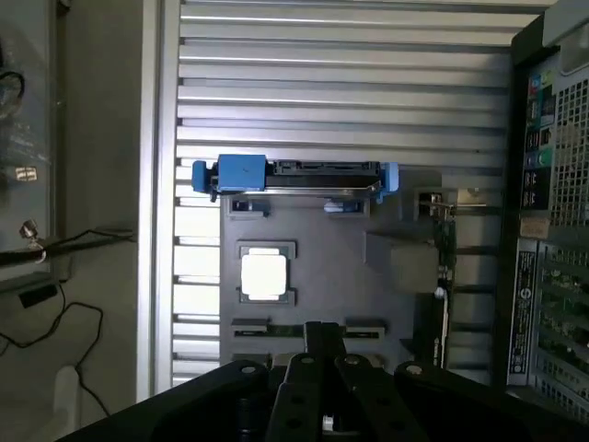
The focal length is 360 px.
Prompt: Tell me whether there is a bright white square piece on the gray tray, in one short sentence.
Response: Yes, there is a bright white square piece on the gray tray.

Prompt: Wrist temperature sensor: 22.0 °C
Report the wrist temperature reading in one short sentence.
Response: The wrist temperature reads 22.0 °C.

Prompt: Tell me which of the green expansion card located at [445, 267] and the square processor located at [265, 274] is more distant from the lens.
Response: the square processor

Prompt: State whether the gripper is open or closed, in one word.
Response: Closed

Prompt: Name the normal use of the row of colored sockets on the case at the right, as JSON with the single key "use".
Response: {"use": "plugging in cables and external devices"}

